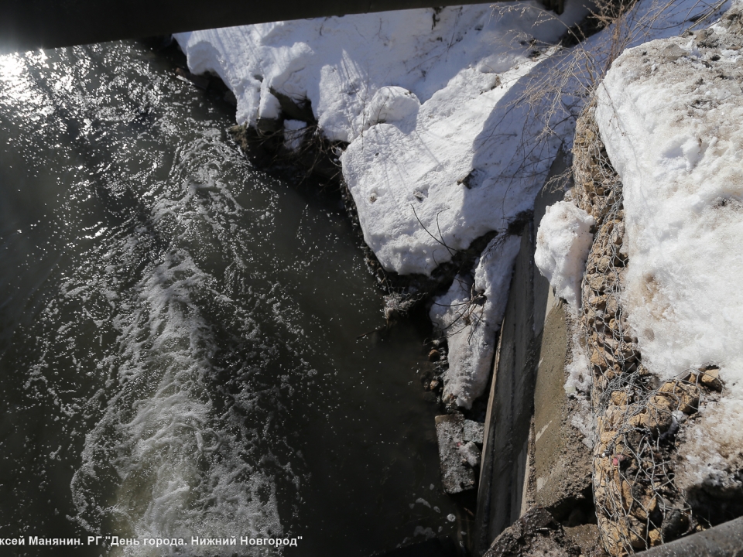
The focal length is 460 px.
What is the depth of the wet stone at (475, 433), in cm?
423.0
